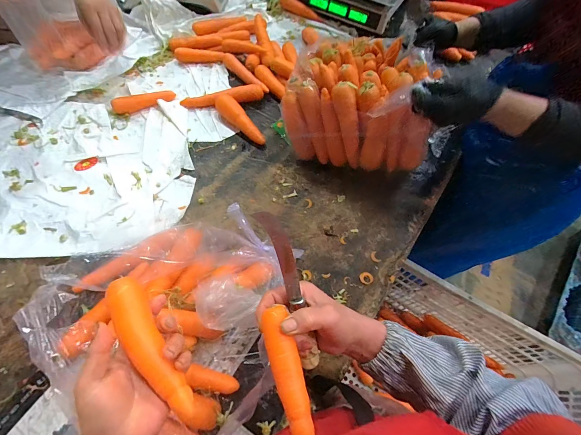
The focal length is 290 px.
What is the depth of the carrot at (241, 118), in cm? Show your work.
Opposite edges: (217, 95), (263, 145)
Real size: about 16.1 cm
Size in pixels = sqrt((263 - 217)^2 + (145 - 95)^2) = 68 px
Distance = focal length * real size / size in pixels = 290 * 16.1 / 68 = 68.7 cm
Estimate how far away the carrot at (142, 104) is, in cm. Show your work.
Opposite edges: (111, 107), (176, 95)
Real size: about 15.8 cm
Size in pixels = sqrt((176 - 111)^2 + (107 - 95)^2) = 66 px
Distance = focal length * real size / size in pixels = 290 * 15.8 / 66 = 69.4 cm
